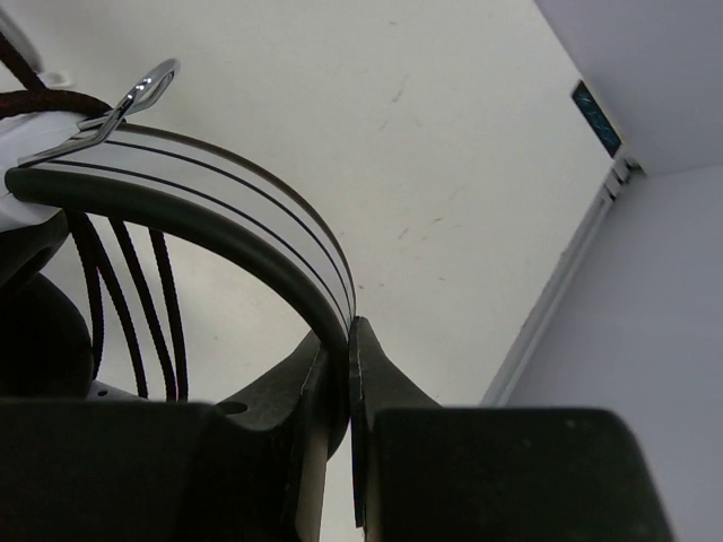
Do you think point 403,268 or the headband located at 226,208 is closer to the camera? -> Closer: the headband located at 226,208
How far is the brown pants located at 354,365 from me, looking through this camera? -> I don't see any brown pants in this image.
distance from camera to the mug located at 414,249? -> The camera can't see the mug from here.
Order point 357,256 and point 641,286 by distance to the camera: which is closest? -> Should be point 357,256.
